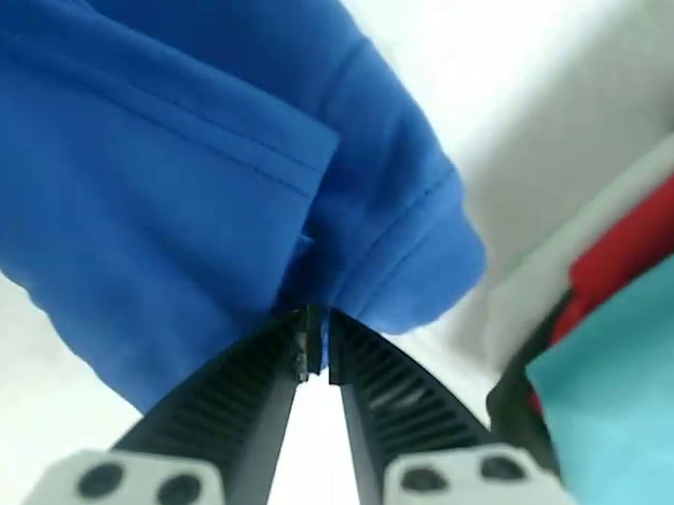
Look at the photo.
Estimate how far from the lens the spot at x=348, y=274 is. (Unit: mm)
Roughly 125 mm.

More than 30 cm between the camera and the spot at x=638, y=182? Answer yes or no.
No.

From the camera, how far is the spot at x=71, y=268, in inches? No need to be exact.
Roughly 5 in.

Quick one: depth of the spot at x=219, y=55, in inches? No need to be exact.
Roughly 5 in.

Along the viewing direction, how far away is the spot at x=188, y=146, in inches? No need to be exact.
Roughly 5 in.

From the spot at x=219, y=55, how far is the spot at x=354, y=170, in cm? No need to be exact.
Roughly 4 cm.

